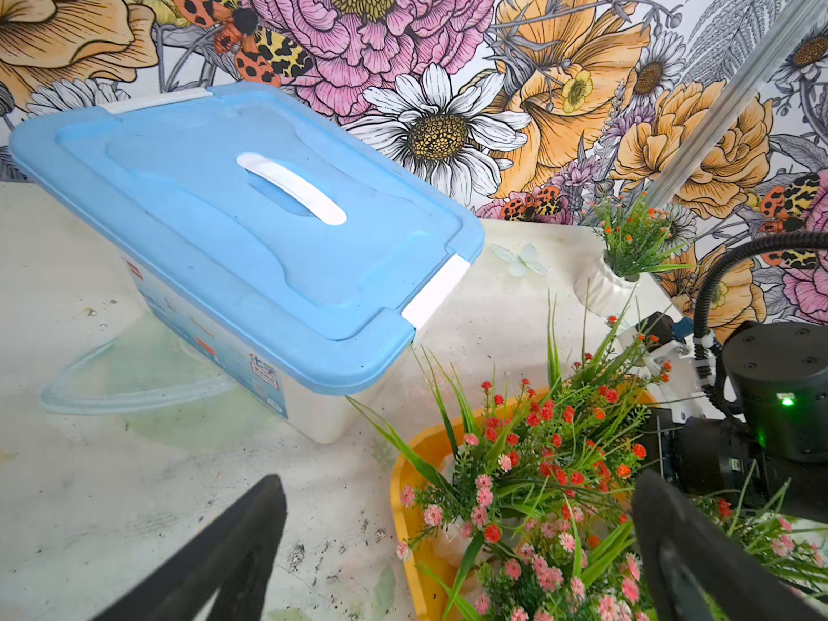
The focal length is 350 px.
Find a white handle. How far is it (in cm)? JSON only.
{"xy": [251, 161], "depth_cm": 32.0}
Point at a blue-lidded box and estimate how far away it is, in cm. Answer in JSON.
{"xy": [297, 253], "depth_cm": 27.3}
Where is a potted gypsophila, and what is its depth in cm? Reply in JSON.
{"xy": [634, 227], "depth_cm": 58.7}
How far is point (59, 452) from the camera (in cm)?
29.1
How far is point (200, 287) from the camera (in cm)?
22.8
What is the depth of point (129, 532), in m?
0.276
